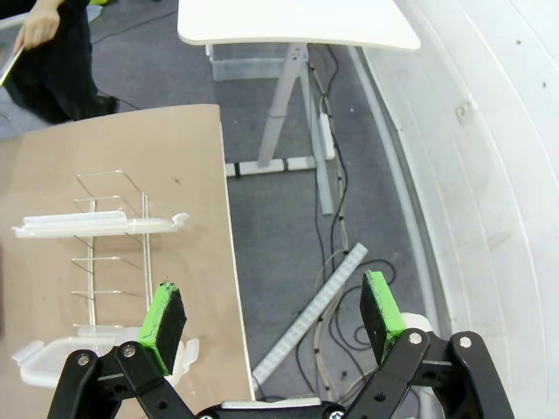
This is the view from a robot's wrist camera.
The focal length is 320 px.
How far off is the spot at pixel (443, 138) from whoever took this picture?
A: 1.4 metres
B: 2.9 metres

A

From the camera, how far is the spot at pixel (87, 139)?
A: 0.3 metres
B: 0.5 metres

B

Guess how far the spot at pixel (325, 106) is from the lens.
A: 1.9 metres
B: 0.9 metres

A

